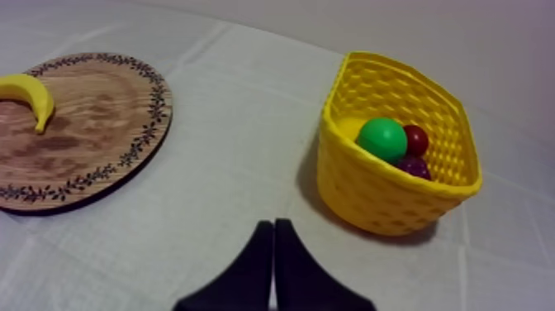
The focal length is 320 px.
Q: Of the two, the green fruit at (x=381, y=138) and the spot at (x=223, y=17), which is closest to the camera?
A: the green fruit at (x=381, y=138)
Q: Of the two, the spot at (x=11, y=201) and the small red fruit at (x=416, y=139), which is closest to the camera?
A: the spot at (x=11, y=201)
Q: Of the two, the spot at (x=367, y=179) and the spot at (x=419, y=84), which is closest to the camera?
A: the spot at (x=367, y=179)
